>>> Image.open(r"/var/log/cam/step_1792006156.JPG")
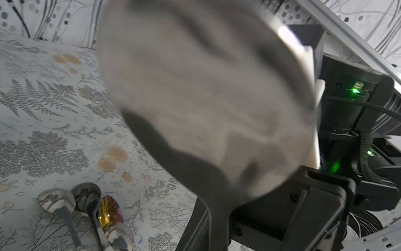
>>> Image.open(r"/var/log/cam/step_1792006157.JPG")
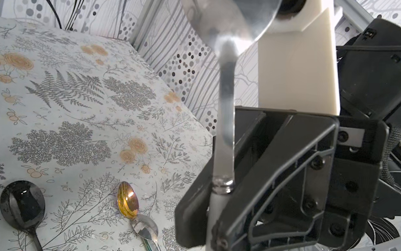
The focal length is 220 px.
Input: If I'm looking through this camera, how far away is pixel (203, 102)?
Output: 74.5 centimeters
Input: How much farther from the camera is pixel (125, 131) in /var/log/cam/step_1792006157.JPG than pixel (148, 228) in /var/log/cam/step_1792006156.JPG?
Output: 11.9 centimeters
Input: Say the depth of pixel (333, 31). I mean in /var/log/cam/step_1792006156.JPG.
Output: 53.3 centimeters
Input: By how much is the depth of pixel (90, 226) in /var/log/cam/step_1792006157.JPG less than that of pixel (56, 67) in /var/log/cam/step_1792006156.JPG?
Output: 23.6 centimeters
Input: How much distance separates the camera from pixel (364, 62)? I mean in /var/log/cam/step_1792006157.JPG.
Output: 16.2 centimeters
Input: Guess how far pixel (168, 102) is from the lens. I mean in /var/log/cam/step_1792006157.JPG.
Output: 65.3 centimeters
